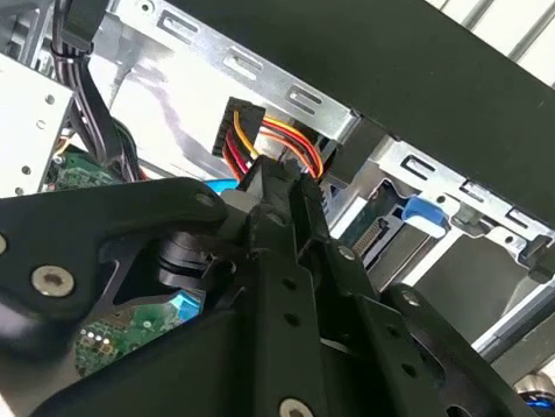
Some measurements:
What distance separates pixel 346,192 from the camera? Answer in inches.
Somewhere near 8.2 in.
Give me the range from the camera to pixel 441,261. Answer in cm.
Roughly 29.0 cm.
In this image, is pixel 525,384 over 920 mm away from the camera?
no
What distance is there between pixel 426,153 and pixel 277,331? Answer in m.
The distance is about 0.102 m.
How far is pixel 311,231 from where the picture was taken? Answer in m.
Roughly 0.135 m from the viewpoint.
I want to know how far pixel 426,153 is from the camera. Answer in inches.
Around 6.2 in.
